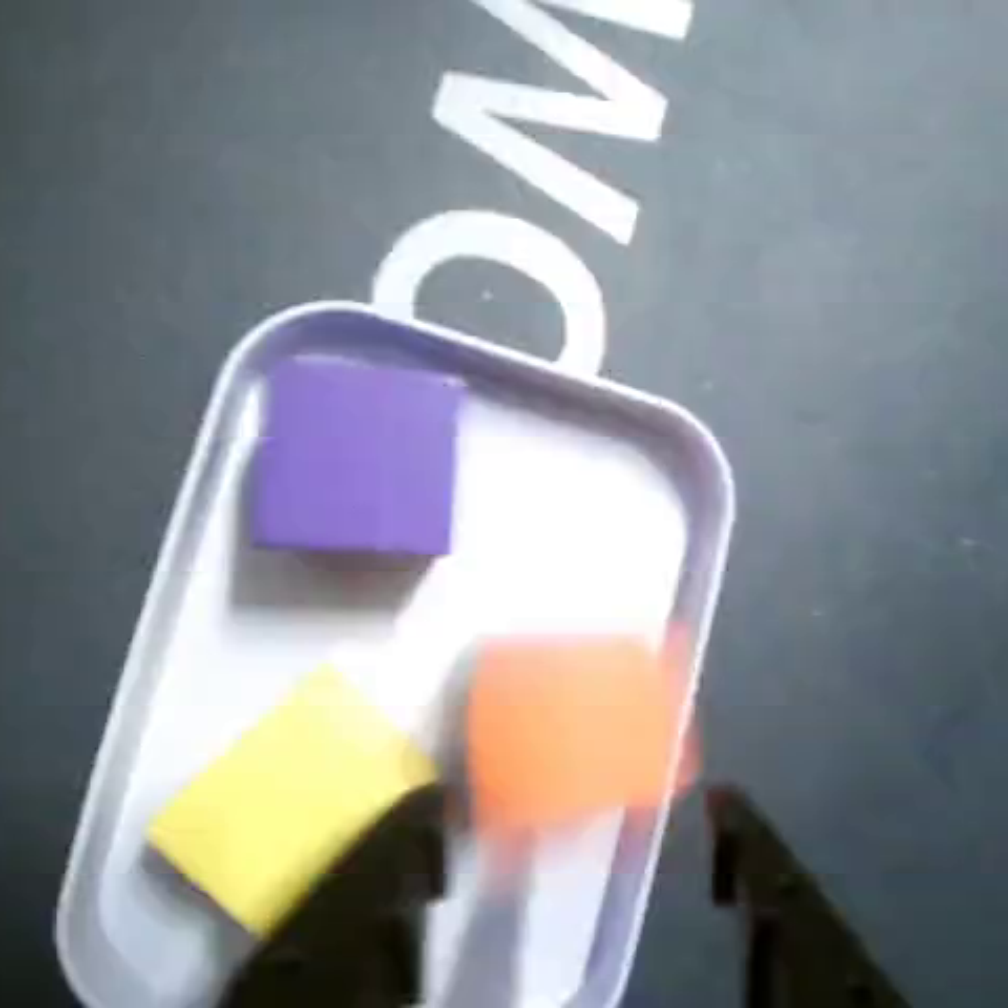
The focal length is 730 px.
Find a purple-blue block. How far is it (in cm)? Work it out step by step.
Pixel: (355, 456)
Opposite edges: (258, 448), (454, 466)
Size in pixels = sqrt((454 - 258)**2 + (466 - 448)**2) = 197 px
True size ~ 2.3 cm
Depth = focal length * true size / size in pixels = 730 * 2.3 / 197 = 8.5 cm
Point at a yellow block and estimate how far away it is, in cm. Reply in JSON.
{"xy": [278, 817], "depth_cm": 9.6}
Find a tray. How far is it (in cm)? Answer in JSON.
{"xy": [547, 505], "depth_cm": 11.3}
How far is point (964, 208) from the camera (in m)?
0.133
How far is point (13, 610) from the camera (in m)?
0.094
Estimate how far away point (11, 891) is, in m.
0.095
